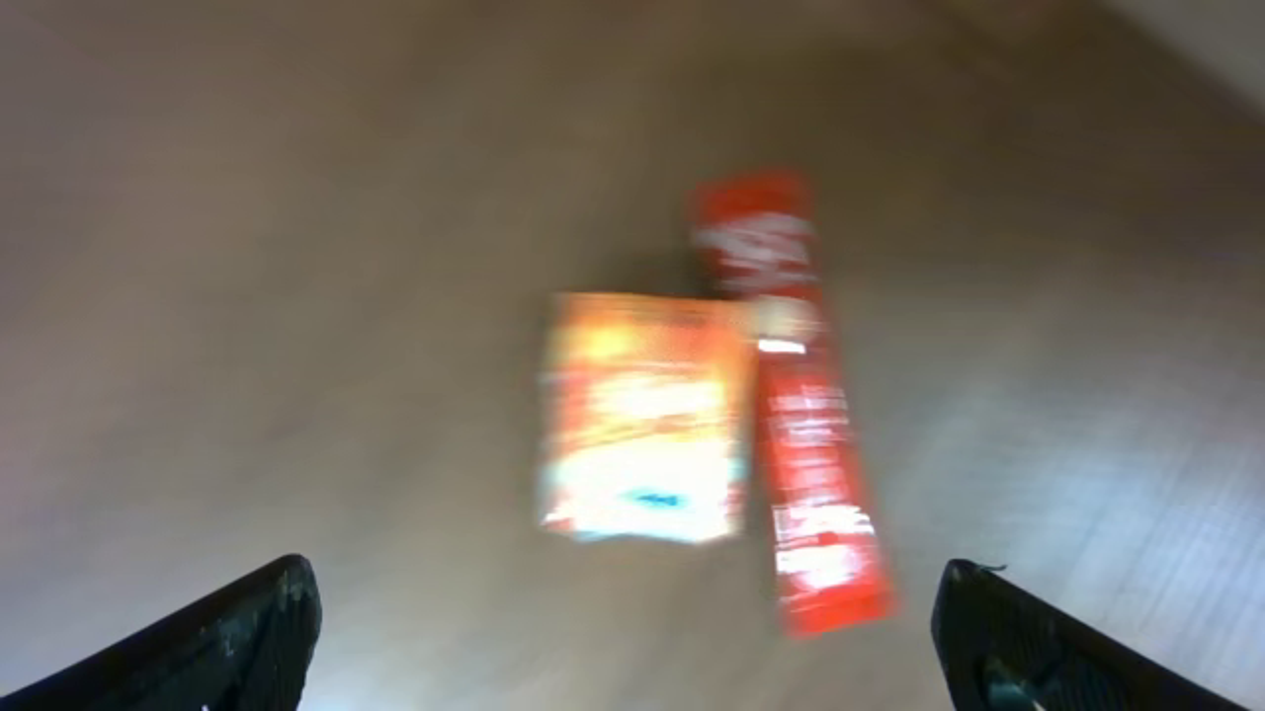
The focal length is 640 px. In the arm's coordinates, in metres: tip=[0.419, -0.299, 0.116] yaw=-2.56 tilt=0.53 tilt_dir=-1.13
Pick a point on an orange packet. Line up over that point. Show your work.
Orange packet: pixel (643, 413)
Going straight down, the gripper lands at: (601, 500)
Error right in the picture ≈ 0.012 m
Error up in the picture ≈ 0.026 m
Picture right, in the arm's axes = (cos(yaw), sin(yaw)) = (cos(-2.56), sin(-2.56)) = (-0.836, -0.549)
Picture up, in the arm's axes = (-sin(yaw), cos(yaw)) = (0.549, -0.836)
Move = error right · picture right + error up · picture up = 0.012 · (-0.836, -0.549) + 0.026 · (0.549, -0.836) = (0.004, -0.028) m
New position = tip + move = (0.419, -0.299) + (0.004, -0.028) = (0.423, -0.327) m
Length of the move = √(0.004² + (-0.028)²) = 0.028 m
Already lined up (within 0.02 m)? 0.028 ≥ 0.02, so no
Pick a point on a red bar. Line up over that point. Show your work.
Red bar: pixel (793, 427)
Going straight down, the gripper lands at: (601, 500)
Error right in the picture ≈ 0.064 m
Error up in the picture ≈ 0.021 m
Picture right, in the arm's axes = (cos(yaw), sin(yaw)) = (cos(-2.56), sin(-2.56)) = (-0.836, -0.549)
Picture up, in the arm's axes = (-sin(yaw), cos(yaw)) = (0.549, -0.836)
Move = error right · picture right + error up · picture up = 0.064 · (-0.836, -0.549) + 0.021 · (0.549, -0.836) = (-0.042, -0.053) m
New position = tip + move = (0.419, -0.299) + (-0.042, -0.053) = (0.377, -0.352) m
Length of the move = √((-0.042)² + (-0.053)²) = 0.068 m
Already lined up (within 0.02 m)? 0.068 ≥ 0.02, so no
